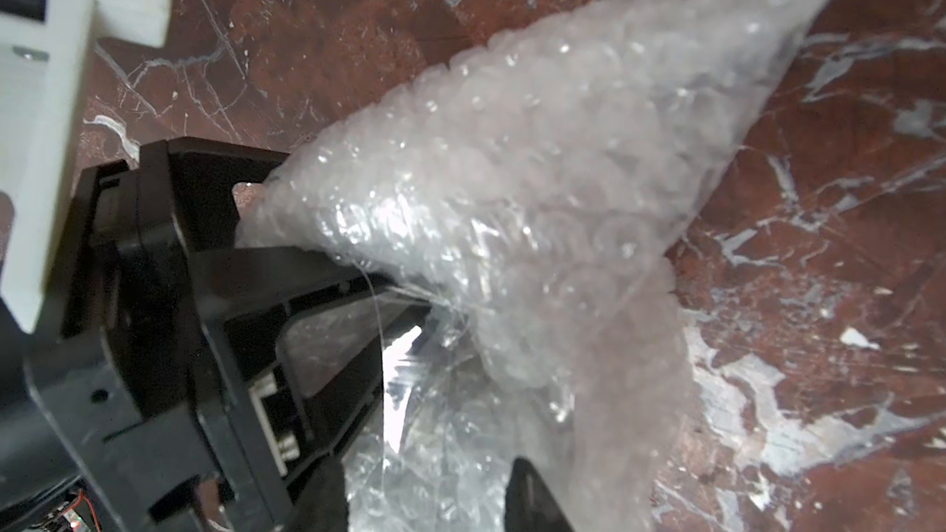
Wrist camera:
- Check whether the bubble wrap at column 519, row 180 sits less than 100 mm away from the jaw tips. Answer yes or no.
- Yes.
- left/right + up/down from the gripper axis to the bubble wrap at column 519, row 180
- Right by 16 mm, then up by 55 mm.
